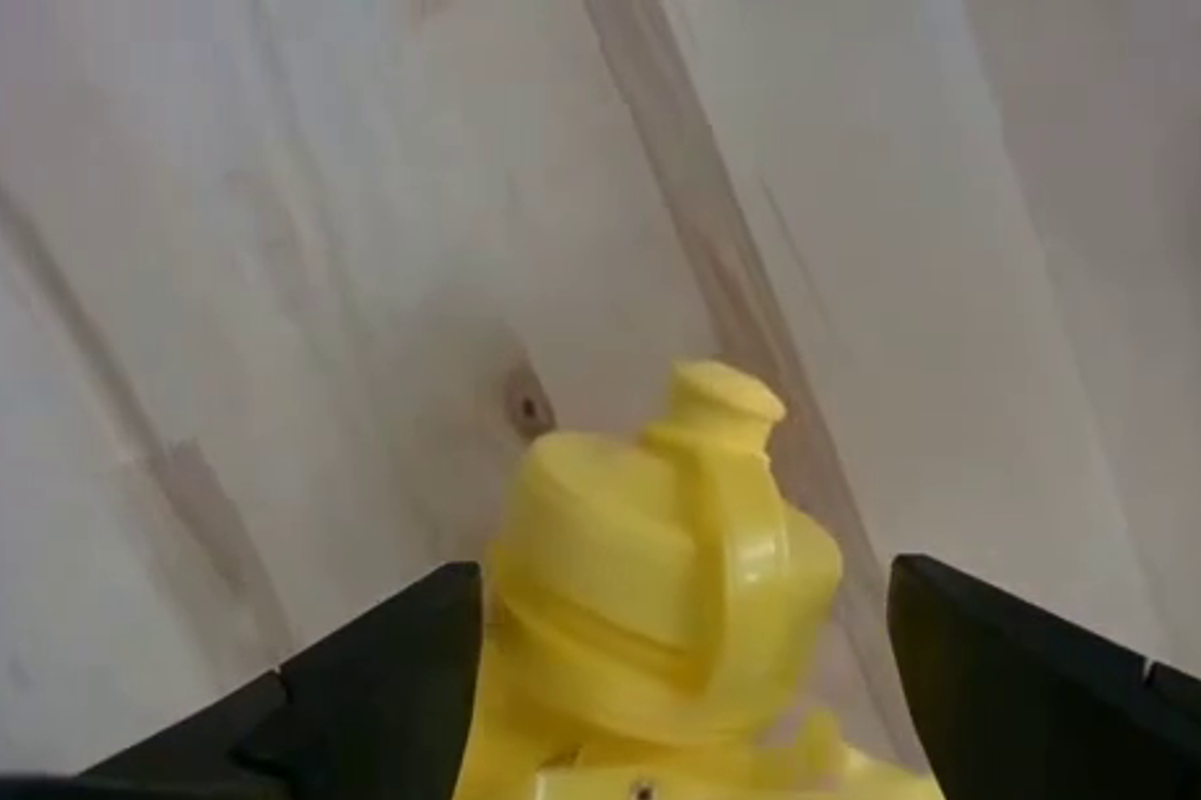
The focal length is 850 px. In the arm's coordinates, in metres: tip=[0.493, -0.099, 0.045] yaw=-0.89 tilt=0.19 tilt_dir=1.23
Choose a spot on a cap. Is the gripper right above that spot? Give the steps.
Cap: at (682, 593)
Spot straight below the gripper: (708, 608)
Gap right in the image ~ -0.003 m
Gap up in the image ~ 0.005 m
Image right, in the arm's axes = (cos(yaw), sin(yaw)) = (cos(-0.89), sin(-0.89)) = (0.629, -0.777)
Image up, in the arm's axes = (-sin(yaw), cos(yaw)) = (0.777, 0.629)
Move = gap right * image right + gap up * image up = -0.003 * (0.629, -0.777) + 0.005 * (0.777, 0.629) = (0.002, 0.005) m
Target = tip + move = (0.493, -0.099) + (0.002, 0.005) = (0.495, -0.094) m
Distance to move = sqrt(0.002**2 + 0.005**2) = 0.005 m
Lined up (within 0.02 m)? 0.005 < 0.02, so yes
